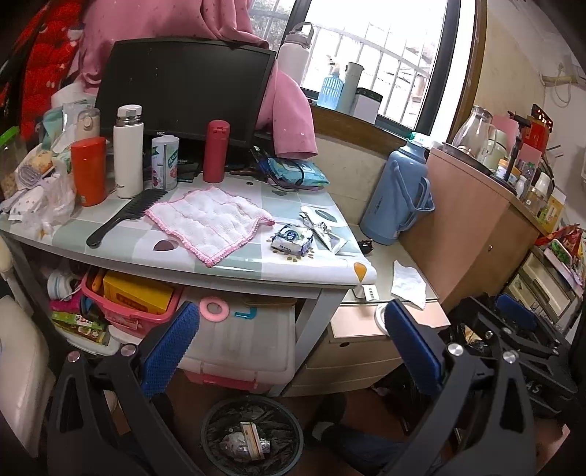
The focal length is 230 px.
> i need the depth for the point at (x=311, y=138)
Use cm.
57.1
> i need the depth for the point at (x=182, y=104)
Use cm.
47.7
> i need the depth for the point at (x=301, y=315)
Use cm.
47.8
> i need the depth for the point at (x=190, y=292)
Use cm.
49.1
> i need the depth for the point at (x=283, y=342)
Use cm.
45.8
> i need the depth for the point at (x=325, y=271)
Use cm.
35.6
